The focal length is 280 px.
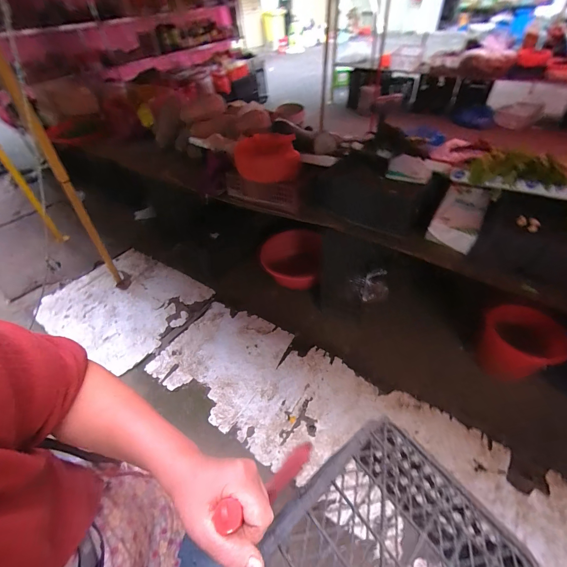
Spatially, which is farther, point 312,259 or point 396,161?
point 312,259

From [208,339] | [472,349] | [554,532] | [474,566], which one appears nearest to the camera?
[474,566]

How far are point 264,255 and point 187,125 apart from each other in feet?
3.334

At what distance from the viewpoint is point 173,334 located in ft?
5.324

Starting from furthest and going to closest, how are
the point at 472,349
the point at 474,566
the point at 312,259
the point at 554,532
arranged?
1. the point at 312,259
2. the point at 472,349
3. the point at 554,532
4. the point at 474,566

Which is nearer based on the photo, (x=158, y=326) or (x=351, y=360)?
(x=351, y=360)

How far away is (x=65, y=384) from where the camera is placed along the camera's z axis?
11.73 inches

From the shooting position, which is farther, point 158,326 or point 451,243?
point 158,326

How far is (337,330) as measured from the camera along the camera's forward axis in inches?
58.89

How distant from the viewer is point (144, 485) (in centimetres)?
53.1

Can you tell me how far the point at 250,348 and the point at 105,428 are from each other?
120.5 centimetres

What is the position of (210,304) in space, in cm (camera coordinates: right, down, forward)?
(-44.6, 12.8, 173.6)

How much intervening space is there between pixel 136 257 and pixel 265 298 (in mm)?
1034

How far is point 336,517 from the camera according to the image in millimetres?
460

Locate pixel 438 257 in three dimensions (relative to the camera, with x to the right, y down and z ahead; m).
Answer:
(0.591, -0.099, 1.085)

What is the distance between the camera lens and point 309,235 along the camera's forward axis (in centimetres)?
179.0

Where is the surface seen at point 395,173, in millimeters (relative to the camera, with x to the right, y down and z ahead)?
(459, -453, 1166)

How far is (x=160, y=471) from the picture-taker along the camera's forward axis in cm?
28.2

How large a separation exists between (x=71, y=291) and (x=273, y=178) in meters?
1.635

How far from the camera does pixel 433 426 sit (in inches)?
46.42

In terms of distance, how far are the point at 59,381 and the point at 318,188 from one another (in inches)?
50.20

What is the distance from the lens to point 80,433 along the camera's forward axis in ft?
1.008

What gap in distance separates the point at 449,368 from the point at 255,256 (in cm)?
127.9
